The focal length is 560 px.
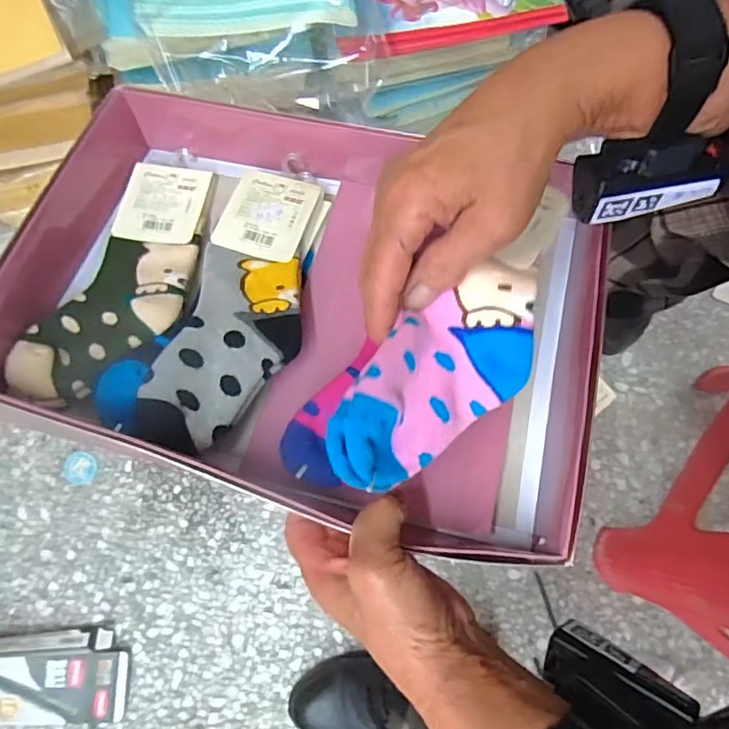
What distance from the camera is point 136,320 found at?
1.236ft

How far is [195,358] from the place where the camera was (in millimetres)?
350

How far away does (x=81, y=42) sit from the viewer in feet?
1.447

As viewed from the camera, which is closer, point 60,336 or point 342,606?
point 342,606

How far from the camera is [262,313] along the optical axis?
369mm

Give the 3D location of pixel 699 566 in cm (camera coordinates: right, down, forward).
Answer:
(33.1, 20.0, 55.5)

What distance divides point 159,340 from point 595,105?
28.4cm

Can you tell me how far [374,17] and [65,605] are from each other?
30.63 inches

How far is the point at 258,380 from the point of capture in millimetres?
345

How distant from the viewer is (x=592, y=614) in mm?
717

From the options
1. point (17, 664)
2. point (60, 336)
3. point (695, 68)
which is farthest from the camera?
point (17, 664)

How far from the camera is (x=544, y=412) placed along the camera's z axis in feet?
1.221

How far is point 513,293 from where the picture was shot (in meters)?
0.281

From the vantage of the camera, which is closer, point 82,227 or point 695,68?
point 695,68

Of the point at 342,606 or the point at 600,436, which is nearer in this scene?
the point at 342,606

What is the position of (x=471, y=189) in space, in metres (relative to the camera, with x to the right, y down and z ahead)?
(0.048, -0.078, 0.250)

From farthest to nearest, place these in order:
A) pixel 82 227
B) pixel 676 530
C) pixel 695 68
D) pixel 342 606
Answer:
pixel 676 530
pixel 82 227
pixel 342 606
pixel 695 68

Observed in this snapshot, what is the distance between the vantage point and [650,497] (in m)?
0.752

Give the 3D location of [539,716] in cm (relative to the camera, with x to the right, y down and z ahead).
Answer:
(8.0, 16.1, 25.6)

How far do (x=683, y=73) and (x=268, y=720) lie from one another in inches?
30.77

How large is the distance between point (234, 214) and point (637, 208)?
0.860 feet

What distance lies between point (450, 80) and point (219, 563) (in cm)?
64.2

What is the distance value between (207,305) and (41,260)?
13.2 centimetres
